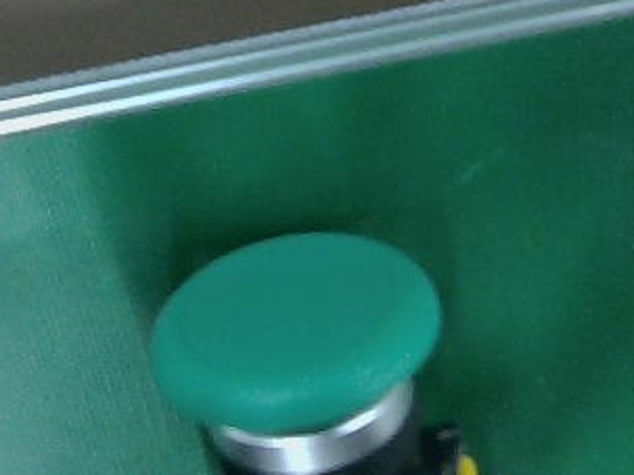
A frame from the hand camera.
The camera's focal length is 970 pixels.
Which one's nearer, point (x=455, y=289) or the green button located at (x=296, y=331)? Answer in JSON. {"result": "green button located at (x=296, y=331)"}
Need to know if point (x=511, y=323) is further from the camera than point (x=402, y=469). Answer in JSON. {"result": true}
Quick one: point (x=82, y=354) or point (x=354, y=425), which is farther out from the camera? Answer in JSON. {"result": "point (x=82, y=354)"}
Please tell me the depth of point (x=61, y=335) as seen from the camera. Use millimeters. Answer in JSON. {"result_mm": 153}
